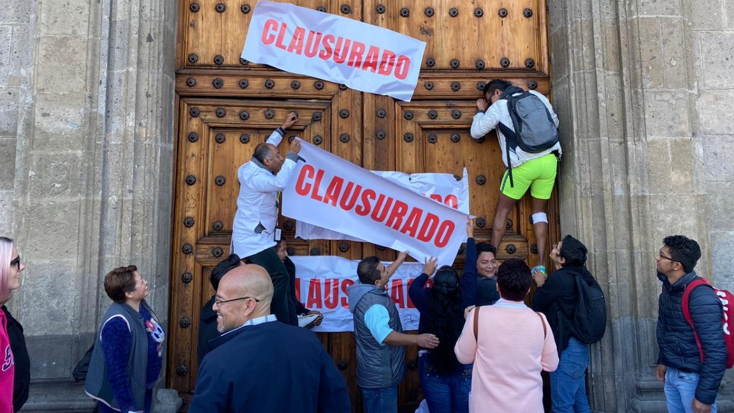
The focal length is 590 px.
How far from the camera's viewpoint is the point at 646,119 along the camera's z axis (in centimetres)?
406

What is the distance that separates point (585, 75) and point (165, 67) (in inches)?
117

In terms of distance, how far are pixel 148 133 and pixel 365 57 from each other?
1.70 metres

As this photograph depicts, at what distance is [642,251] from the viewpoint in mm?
3925

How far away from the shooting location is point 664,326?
10.7 ft

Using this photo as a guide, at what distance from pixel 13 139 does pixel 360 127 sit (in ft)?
7.86

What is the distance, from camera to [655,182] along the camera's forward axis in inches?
157

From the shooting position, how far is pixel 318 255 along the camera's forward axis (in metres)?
4.31

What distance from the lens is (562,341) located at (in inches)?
140

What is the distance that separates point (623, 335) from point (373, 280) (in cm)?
172

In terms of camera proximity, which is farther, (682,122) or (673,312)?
(682,122)

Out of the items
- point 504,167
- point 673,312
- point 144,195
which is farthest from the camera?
point 504,167

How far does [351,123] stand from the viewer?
449 centimetres

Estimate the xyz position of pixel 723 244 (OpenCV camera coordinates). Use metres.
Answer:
(2.55, 0.27, 4.19)

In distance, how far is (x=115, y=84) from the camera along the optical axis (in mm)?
3884

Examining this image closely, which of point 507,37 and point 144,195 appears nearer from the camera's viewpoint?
point 144,195

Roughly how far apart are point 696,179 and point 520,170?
1.18 metres

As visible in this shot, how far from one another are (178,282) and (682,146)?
3.63 metres

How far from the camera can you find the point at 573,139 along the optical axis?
4.15m

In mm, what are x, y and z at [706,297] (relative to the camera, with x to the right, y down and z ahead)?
(1757, 473, 3034)

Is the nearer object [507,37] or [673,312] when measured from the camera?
[673,312]

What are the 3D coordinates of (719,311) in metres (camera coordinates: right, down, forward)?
(1.81, 0.54, 3.02)

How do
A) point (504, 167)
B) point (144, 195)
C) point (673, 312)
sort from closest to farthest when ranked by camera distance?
point (673, 312), point (144, 195), point (504, 167)
